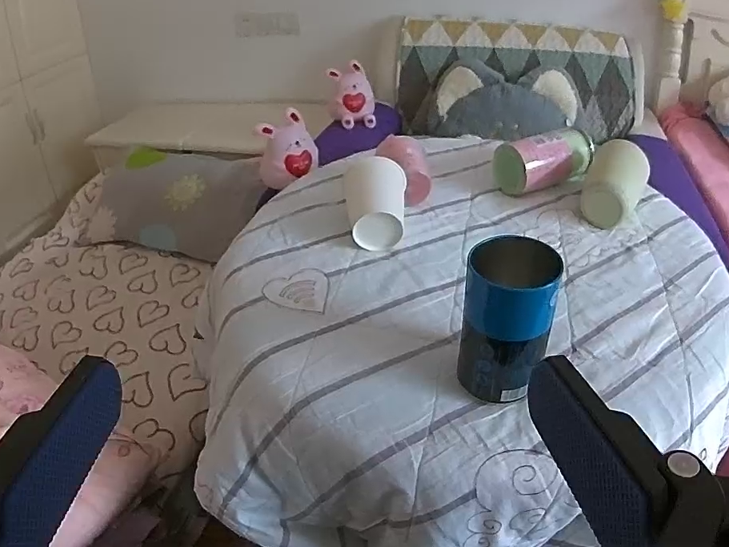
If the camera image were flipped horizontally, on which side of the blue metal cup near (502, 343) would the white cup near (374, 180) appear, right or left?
right
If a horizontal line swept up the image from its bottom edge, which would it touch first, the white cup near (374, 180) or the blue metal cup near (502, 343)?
the blue metal cup
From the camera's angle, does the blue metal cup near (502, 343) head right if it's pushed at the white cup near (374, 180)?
no
